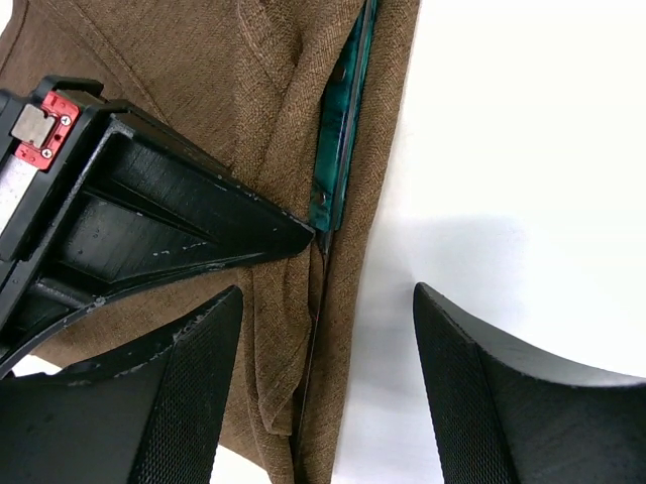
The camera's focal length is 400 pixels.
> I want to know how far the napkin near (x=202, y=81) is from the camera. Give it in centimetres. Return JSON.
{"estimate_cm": 18.4}
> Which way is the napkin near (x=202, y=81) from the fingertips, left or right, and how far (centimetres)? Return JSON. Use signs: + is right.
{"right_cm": -5.7}
